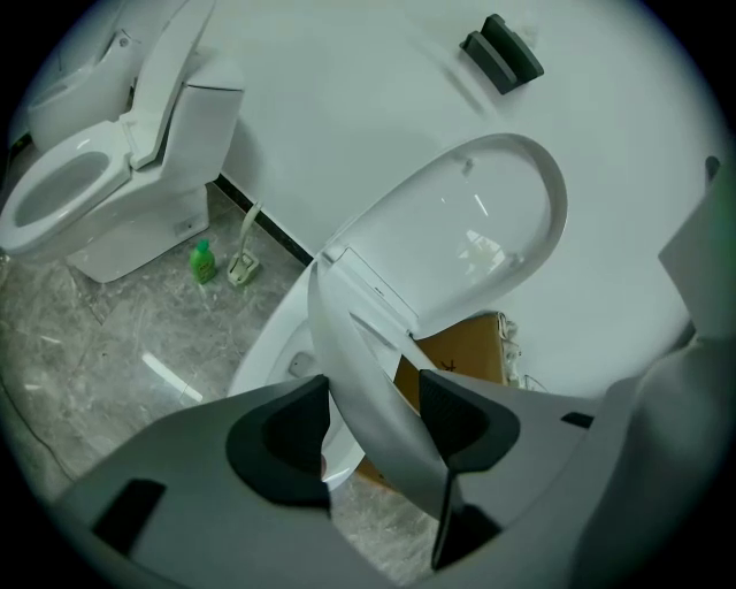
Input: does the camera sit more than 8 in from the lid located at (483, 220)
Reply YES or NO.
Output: YES
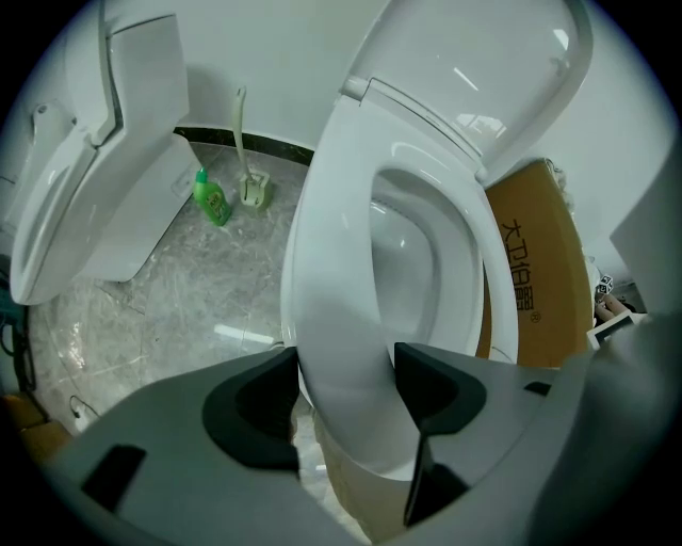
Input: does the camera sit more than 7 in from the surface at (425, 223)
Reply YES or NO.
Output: YES
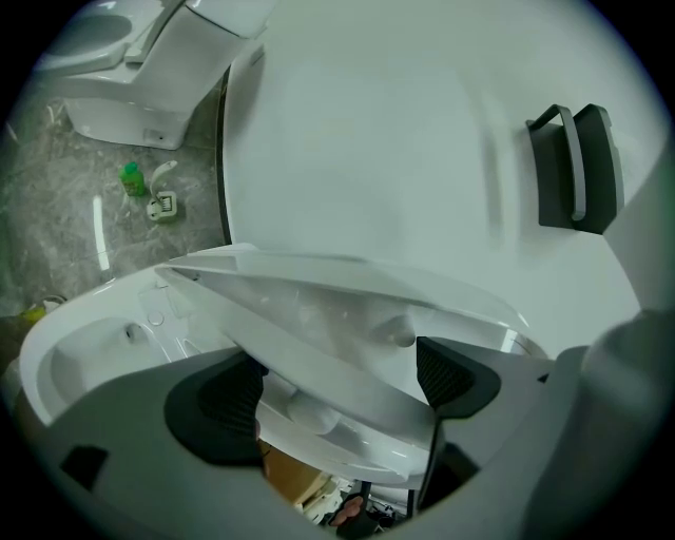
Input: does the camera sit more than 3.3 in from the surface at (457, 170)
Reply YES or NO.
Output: YES
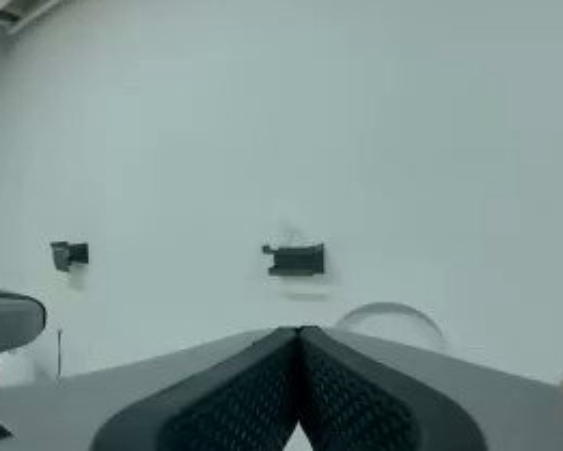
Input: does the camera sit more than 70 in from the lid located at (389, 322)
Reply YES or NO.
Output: NO
